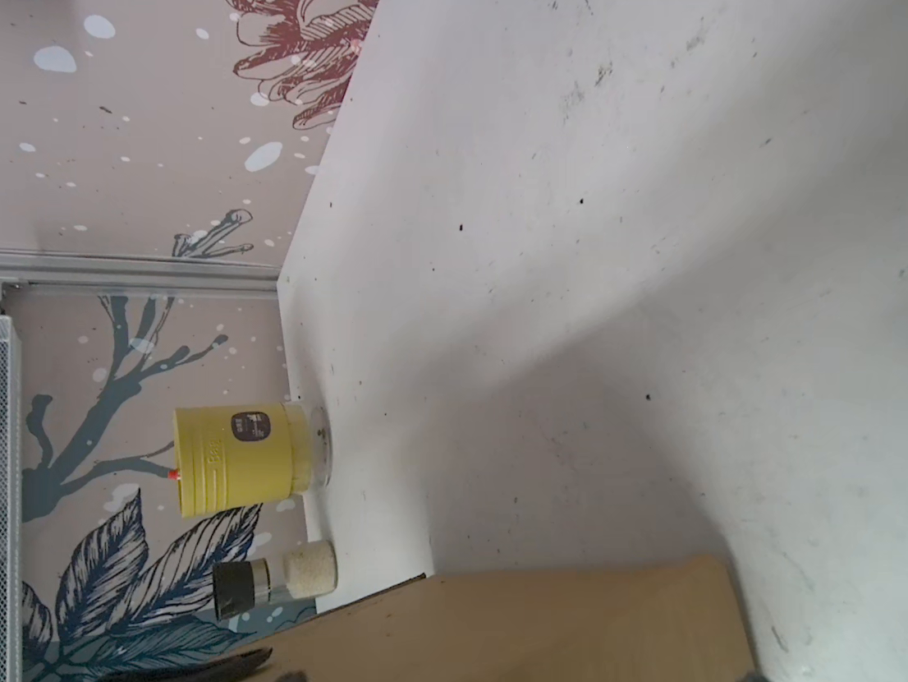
To set a cup down as far from the yellow cup as possible, which side of the image should it go on, right or left?
=> Right.
Turning the picture 90 degrees clockwise into portrait, which half would hold the yellow cup, the top or bottom?
=> Top.
